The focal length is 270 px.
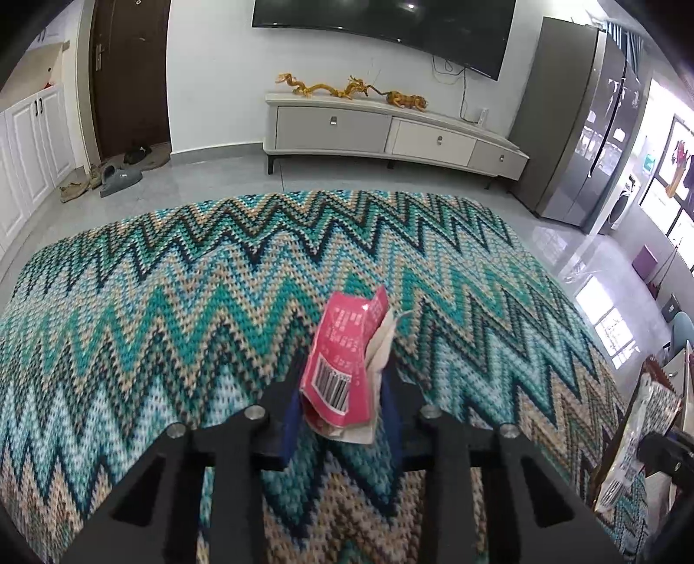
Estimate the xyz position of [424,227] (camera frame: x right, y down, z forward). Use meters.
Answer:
(0.076, -0.061, 0.235)

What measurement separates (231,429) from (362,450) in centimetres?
7.0

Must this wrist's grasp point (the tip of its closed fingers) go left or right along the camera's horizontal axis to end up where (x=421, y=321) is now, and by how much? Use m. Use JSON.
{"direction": "right", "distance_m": 0.050}

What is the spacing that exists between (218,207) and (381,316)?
178 mm

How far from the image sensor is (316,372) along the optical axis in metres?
0.104

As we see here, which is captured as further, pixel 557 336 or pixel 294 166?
pixel 294 166

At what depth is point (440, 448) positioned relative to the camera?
61 millimetres

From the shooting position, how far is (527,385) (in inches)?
5.52

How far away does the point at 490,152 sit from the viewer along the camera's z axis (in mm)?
1415

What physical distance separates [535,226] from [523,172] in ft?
1.624

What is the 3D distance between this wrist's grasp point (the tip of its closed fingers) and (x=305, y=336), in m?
0.029

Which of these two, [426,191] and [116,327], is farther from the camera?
[426,191]

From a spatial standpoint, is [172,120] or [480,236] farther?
[172,120]

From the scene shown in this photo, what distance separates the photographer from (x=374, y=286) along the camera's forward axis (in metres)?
0.177

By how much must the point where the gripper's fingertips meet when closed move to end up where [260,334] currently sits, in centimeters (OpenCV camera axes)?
(-4.6, -1.1, 1.2)

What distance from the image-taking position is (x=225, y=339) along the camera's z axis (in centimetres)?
13.7

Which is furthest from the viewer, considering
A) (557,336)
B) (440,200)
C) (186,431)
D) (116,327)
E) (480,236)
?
(440,200)

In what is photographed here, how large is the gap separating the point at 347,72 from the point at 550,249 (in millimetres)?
1621

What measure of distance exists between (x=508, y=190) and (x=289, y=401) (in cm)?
235.2

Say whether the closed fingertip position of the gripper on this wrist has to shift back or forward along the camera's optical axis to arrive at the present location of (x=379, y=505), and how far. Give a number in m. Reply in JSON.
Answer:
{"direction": "back", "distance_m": 0.038}

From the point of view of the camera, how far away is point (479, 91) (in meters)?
1.283

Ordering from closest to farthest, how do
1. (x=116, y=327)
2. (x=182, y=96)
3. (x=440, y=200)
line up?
(x=116, y=327) → (x=440, y=200) → (x=182, y=96)

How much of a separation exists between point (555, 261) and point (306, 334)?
1.698 m

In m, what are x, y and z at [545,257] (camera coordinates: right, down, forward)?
(1.176, -0.201, 1.212)

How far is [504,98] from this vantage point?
1.328m

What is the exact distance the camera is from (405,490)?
98 mm

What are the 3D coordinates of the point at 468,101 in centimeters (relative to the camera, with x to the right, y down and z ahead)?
(87.3, -132.8, 134.4)
